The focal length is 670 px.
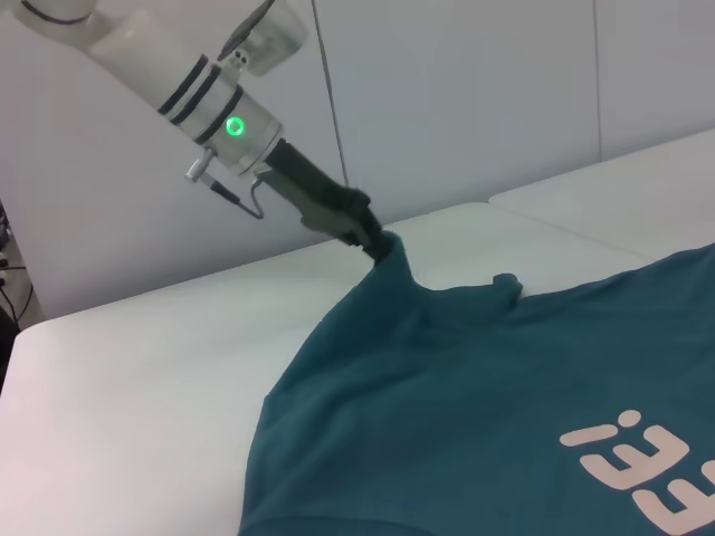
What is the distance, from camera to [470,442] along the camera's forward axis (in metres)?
0.430

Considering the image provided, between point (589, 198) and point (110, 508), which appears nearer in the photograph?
point (110, 508)

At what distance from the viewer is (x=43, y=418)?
56.1 cm

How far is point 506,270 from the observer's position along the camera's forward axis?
2.236ft

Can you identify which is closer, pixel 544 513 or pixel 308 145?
pixel 544 513

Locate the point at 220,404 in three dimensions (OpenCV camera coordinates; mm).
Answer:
(-113, 105, 534)

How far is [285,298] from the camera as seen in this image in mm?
716

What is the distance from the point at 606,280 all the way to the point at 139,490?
0.421 meters

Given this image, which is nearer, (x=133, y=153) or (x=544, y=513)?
(x=544, y=513)

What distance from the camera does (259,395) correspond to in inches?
21.15

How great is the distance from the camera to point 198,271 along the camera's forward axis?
853 millimetres

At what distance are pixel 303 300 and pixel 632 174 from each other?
1.613 feet

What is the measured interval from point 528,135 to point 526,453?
0.618m

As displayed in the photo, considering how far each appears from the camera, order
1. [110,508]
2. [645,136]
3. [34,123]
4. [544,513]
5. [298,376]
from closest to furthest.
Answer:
[544,513], [110,508], [298,376], [34,123], [645,136]

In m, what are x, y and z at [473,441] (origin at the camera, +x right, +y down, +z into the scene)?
(0.069, 0.108, 0.431)

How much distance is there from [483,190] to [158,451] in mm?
605

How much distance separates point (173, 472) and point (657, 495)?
0.989ft

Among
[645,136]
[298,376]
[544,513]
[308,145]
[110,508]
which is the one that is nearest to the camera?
[544,513]

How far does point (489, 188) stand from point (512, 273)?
0.300 metres

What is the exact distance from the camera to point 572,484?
380 millimetres

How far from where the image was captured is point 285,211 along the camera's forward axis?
864 millimetres

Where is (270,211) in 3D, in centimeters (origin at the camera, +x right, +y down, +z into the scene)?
(-11.8, -7.5, 85.8)

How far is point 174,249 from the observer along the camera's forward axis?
32.85 inches
